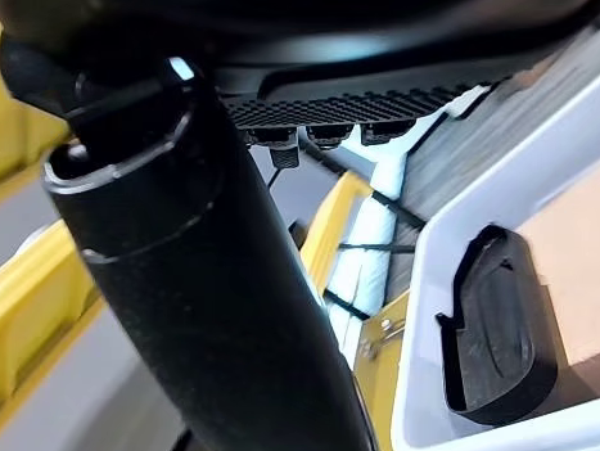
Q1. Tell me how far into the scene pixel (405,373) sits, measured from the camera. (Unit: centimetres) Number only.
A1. 49

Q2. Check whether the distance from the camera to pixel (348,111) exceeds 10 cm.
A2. No.

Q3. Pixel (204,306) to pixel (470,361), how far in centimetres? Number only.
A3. 51

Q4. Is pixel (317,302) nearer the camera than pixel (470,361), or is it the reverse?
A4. pixel (317,302)

